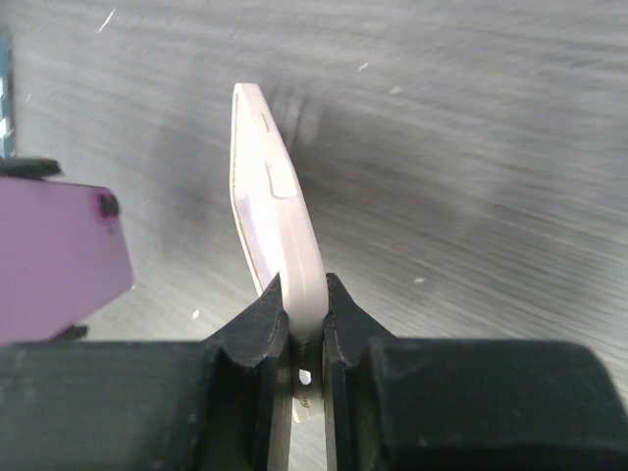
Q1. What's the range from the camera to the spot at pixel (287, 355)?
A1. 0.092 metres

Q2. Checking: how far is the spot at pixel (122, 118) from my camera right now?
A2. 0.301 metres

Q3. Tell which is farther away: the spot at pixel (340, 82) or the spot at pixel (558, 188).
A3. The spot at pixel (340, 82)

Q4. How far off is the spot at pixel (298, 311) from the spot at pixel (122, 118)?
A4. 0.275 metres

